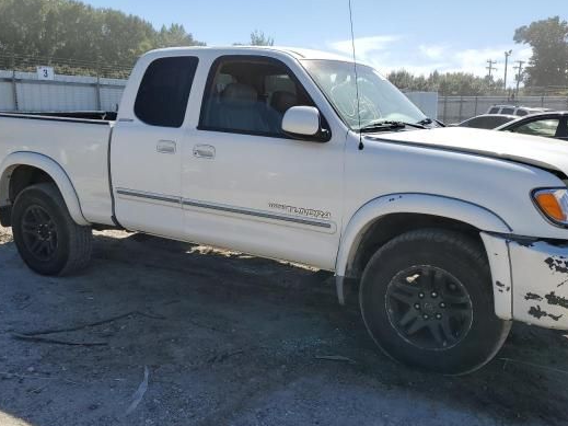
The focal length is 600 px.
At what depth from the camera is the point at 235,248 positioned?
4412 mm

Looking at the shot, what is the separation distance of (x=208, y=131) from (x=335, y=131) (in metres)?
1.04

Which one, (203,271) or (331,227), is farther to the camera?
(203,271)

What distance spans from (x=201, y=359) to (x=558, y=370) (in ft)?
7.64

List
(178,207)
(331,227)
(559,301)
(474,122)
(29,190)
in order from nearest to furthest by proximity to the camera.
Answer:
(559,301), (331,227), (178,207), (29,190), (474,122)

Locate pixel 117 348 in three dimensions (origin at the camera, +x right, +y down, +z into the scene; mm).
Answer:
(-1138, 930, 4100)

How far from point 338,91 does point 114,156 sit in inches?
75.3

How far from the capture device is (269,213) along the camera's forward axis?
412 centimetres

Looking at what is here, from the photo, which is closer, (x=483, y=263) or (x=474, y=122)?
(x=483, y=263)

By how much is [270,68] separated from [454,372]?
245 centimetres

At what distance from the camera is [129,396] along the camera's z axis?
347cm

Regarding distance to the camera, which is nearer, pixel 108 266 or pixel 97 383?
pixel 97 383

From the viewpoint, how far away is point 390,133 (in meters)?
4.04

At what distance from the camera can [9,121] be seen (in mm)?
5586

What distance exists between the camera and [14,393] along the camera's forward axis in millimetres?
3523

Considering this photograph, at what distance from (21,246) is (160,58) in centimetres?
233

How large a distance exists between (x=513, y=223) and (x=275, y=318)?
211 centimetres

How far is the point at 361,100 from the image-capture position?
434cm

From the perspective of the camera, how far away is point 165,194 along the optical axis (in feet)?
15.2

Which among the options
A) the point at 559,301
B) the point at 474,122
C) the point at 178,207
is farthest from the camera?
the point at 474,122

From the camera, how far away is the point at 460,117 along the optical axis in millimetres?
38340

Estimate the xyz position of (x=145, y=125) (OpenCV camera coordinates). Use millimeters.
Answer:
(-1093, -689, 4743)

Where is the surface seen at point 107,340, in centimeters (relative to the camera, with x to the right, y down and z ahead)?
(-125, 90, 424)
